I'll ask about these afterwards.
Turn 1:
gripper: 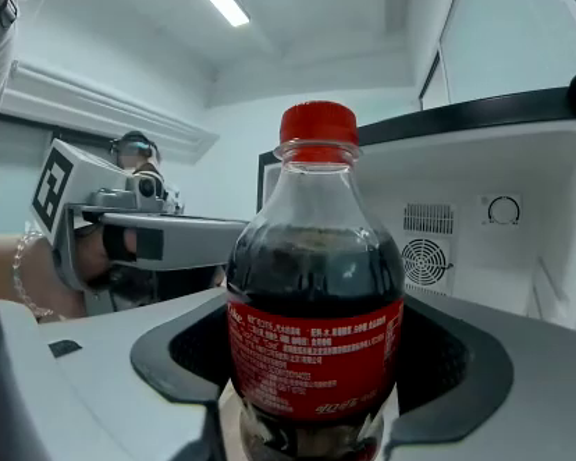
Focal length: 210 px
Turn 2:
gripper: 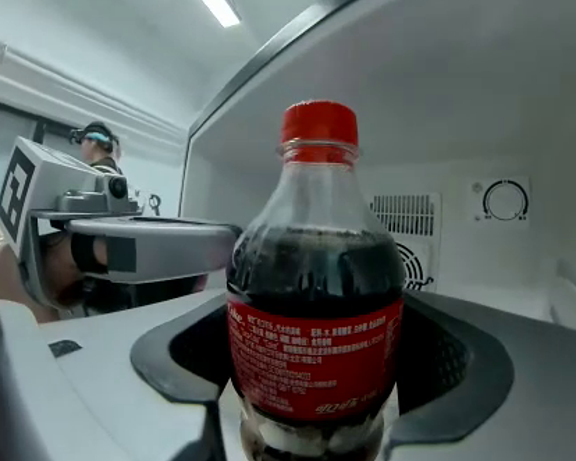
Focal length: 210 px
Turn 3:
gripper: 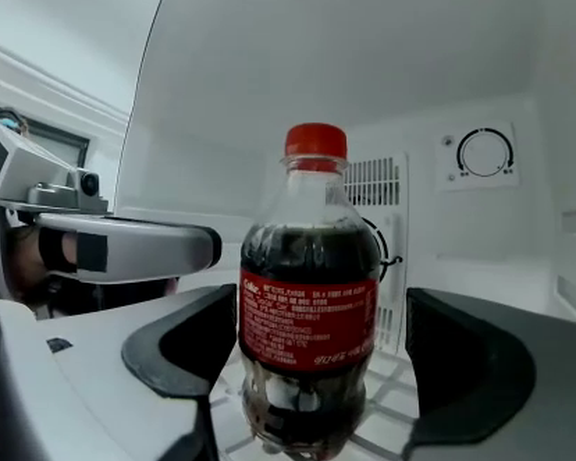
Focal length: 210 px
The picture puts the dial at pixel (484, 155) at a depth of 0.4 feet.
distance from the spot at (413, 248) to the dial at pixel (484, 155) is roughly 0.3 feet
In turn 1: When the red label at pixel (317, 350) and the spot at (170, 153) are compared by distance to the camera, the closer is the red label at pixel (317, 350).
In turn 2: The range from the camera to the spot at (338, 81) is 0.3 feet.
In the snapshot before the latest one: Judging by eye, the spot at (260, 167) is 1.0 feet from the camera.
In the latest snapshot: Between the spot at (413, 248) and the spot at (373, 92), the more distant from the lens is the spot at (413, 248).
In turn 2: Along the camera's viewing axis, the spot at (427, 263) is 0.7 feet out.
